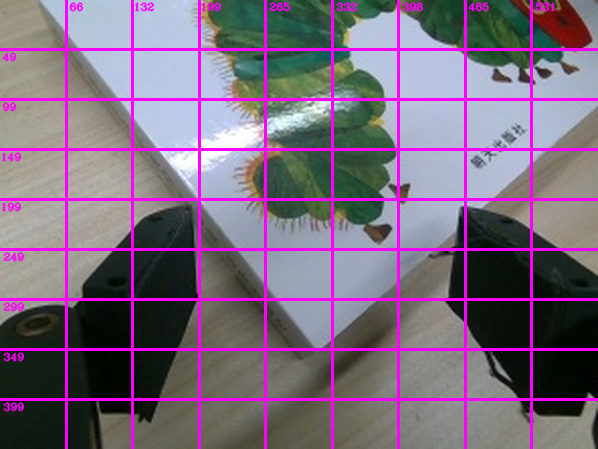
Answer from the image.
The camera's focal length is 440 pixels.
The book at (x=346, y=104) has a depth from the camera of 0.11 m.
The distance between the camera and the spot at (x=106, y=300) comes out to 0.06 m.
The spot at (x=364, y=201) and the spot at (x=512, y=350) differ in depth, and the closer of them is the spot at (x=512, y=350).
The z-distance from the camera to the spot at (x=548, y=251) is 0.08 m.
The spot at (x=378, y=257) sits 0.10 m from the camera.
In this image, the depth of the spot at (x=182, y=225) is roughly 0.08 m.
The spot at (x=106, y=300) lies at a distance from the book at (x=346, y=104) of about 0.08 m.
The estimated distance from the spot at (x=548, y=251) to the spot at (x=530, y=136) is 0.06 m.
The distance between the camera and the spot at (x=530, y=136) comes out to 0.12 m.
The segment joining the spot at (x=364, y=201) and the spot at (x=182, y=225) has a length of 0.04 m.
